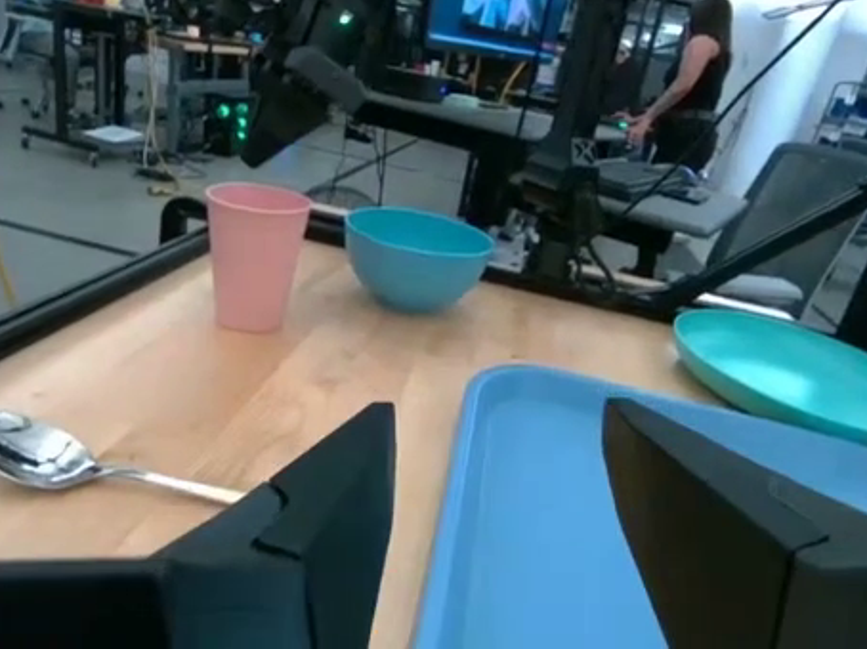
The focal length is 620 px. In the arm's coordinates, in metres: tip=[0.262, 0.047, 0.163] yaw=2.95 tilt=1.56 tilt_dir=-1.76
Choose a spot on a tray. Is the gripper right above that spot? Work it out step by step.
Tray: at (547, 392)
Going straight down, the gripper lands: below the image
Gap right in the image ≈ 0.109 m
Gap up in the image ≈ 0.347 m
Image right, in the arm's axes = (cos(yaw), sin(yaw)) = (cos(2.95), sin(2.95)) = (-0.982, 0.190)
Image up, in the arm's axes = (-sin(yaw), cos(yaw)) = (-0.190, -0.982)
Move = gap right × image right + gap up × image up = 0.109 × (-0.982, 0.190) + 0.347 × (-0.190, -0.982) = (-0.173, -0.320) m
Goal = tip + move = (0.262, 0.047) + (-0.173, -0.320) = (0.089, -0.273) m
Length of the move = √((-0.173)² + (-0.320)²) = 0.364 m
Lined up (within 0.02 m)? 0.364 ≥ 0.02, so no
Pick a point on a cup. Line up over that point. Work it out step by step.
Cup: at (256, 254)
Going straight down, the gripper lands: below the image
Gap right in the image ≈ -0.136 m
Gap up in the image ≈ 0.372 m
Image right, in the arm's axes = (cos(yaw), sin(yaw)) = (cos(2.95), sin(2.95)) = (-0.982, 0.190)
Image up, in the arm's axes = (-sin(yaw), cos(yaw)) = (-0.190, -0.982)
Move = gap right × image right + gap up × image up = -0.136 × (-0.982, 0.190) + 0.372 × (-0.190, -0.982) = (0.063, -0.391) m
Goal = tip + move = (0.262, 0.047) + (0.063, -0.391) = (0.325, -0.344) m
Length of the move = √(0.063² + (-0.391)²) = 0.396 m
Lined up to begin with (within 0.02 m)? 0.396 ≥ 0.02, so no
